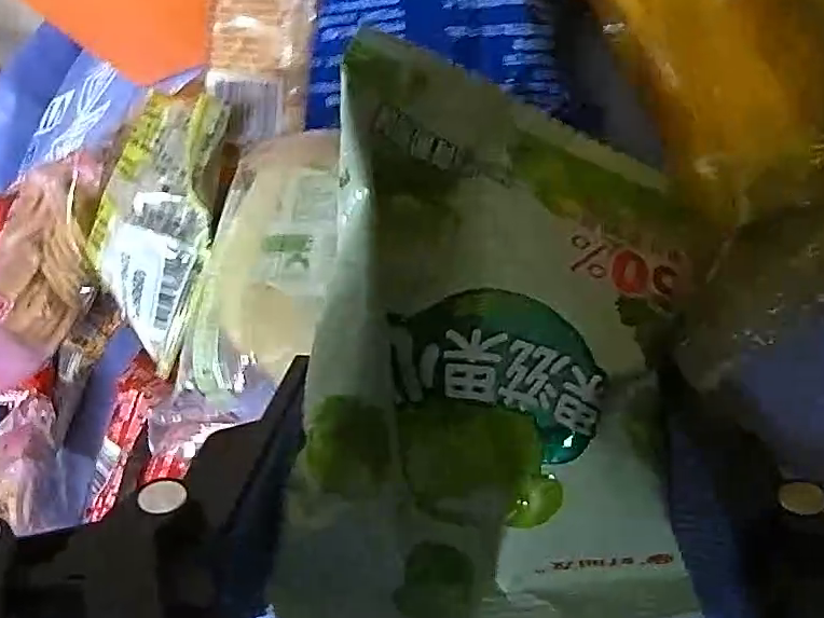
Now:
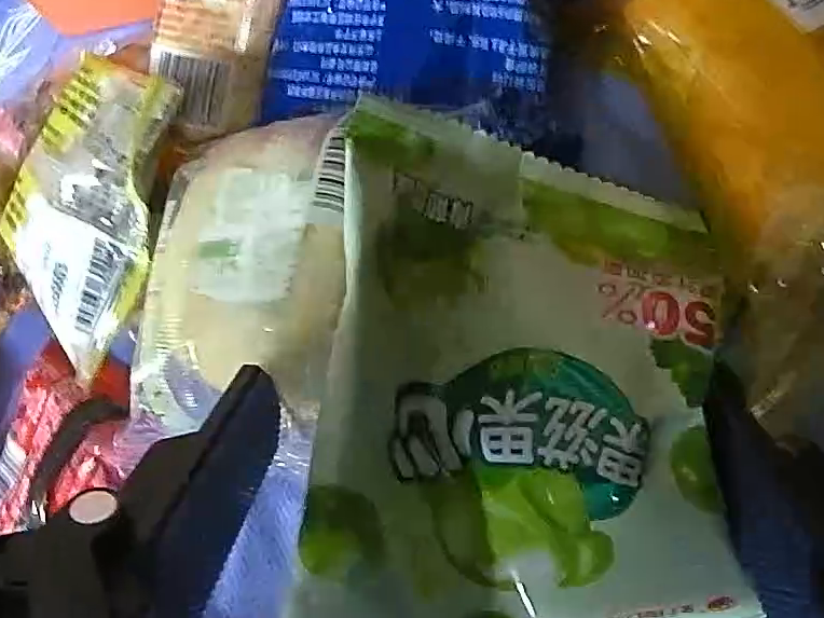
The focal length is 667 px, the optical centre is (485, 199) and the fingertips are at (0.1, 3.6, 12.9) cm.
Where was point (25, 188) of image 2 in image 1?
[106, 213]
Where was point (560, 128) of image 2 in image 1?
[573, 98]
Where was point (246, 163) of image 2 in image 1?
[310, 167]
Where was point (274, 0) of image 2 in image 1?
[307, 22]
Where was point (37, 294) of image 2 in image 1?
[124, 309]
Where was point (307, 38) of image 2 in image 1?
[339, 52]
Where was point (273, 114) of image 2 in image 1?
[316, 124]
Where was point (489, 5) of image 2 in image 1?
out of view
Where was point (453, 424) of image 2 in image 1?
[419, 357]
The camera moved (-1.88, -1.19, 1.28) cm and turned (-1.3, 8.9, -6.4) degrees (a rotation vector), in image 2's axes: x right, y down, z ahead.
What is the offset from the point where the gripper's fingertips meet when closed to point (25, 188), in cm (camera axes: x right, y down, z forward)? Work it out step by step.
Same point in image 1: (106, 213)
Lens distortion: too large to triangulate
Estimated depth ≈ 15.5 cm
Right of the camera ≈ -13.0 cm
Down from the camera ≈ -0.3 cm
Offset = (right, down, depth) − fingertips = (-13.0, -0.3, 15.5) − (0.1, 3.6, 12.9) = (-13.1, -3.9, 2.6) cm
Would the fingertips close on that exact spot? no
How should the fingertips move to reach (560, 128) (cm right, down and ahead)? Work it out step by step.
Same point in image 1: (573, 98)
Lens distortion: small
Corrected for the turn = (573, 98) rotated by (1.3, -8.9, 6.4) degrees = (481, 88)
Disparity in x = 481 − 560 = -79 px
Pixels from centre = 481 − 485 = -4 px
Depth = (focal length × move right − pixels from centre × move ahead) ÷ disparity = (667 × (-1.88) − (-4) × 1.28) ÷ (-79) = (-1253.96 − (-5.12)) ÷ (-79) = -1248.84 ÷ (-79) = 15.8 cm
Right of the camera = (x − centre x) × depth ÷ focal length = (560 − 485) × 15.8 ÷ 667 = 1.8 cm
Down from the camera = (y − centre y) × depth ÷ focal length = (128 − 199) × 15.8 ÷ 667 = -1.7 cm
Offset = (right, down, depth) − fingertips = (1.8, -1.7, 15.8) − (0.1, 3.6, 12.9) = (1.7, -5.3, 2.9) cm
Would the fingertips close on that exact spot? no
